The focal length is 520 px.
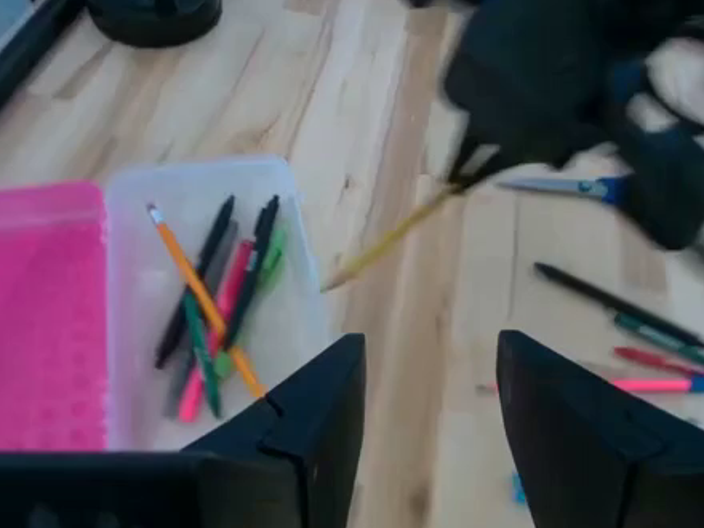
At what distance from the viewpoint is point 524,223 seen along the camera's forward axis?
0.43 meters

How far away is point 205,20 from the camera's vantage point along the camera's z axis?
0.52m

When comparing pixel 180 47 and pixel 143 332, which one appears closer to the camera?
pixel 143 332

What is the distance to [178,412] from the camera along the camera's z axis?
329 mm

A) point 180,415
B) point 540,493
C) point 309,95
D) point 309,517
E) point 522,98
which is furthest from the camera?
point 309,95

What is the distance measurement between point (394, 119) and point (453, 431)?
287 millimetres

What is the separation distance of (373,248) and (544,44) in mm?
253

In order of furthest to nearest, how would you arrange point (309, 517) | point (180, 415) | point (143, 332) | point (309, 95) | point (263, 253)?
point (309, 95) → point (263, 253) → point (143, 332) → point (180, 415) → point (309, 517)

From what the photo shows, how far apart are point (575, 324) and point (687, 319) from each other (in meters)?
0.10

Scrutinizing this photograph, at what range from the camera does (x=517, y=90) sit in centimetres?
16.9

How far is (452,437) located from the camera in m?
0.34

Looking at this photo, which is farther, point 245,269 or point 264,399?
point 245,269

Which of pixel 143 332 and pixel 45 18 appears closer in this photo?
pixel 143 332

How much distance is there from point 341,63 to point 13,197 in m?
0.31

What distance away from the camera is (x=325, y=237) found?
1.356 ft

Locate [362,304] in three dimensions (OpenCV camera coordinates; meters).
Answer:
(0.008, 0.030, 0.385)

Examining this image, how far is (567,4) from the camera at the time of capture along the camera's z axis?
17.4 cm

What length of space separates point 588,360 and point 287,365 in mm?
219

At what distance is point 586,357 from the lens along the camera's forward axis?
373 mm

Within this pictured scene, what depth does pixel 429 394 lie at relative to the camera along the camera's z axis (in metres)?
0.35

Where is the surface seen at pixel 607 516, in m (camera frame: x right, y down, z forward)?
(0.032, 0.031, 0.062)

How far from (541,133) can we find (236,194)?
11.40 inches

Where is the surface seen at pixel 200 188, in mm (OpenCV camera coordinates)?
(-115, -58, 408)
